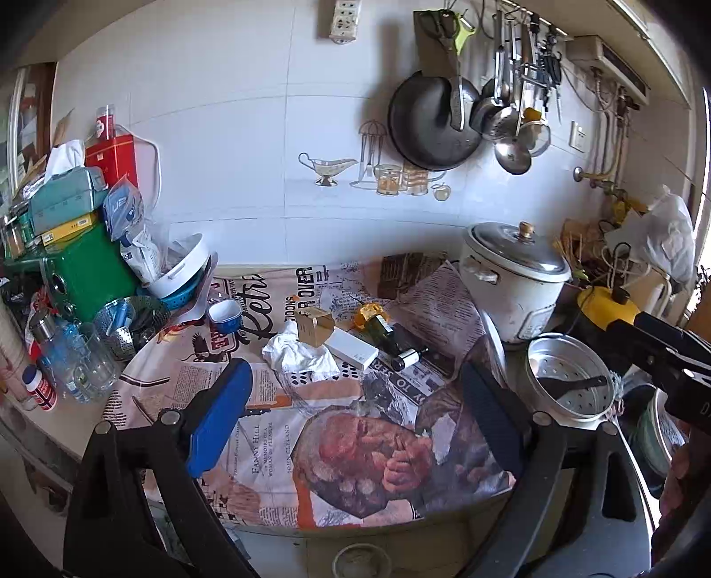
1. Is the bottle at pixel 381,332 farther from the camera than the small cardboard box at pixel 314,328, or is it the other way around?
The bottle is deeper.
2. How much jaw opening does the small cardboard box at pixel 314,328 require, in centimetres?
7.0 cm
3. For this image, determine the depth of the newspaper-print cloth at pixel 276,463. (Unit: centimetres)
Its depth is about 31.1 cm.
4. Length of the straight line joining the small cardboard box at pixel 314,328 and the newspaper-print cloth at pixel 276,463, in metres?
Just about 0.225 m.
